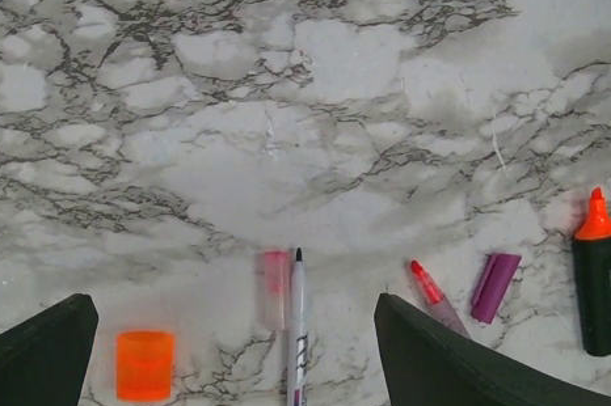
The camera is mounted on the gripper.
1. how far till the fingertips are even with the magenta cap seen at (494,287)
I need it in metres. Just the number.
0.080
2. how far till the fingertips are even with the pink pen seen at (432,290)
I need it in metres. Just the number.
0.076
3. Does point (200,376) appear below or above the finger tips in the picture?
below
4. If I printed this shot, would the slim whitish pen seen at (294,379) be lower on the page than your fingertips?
yes
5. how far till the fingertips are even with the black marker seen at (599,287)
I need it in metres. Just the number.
0.085
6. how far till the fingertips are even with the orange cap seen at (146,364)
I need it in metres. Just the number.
0.030
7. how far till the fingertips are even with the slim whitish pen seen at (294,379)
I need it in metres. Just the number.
0.033
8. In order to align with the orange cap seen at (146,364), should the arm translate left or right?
left
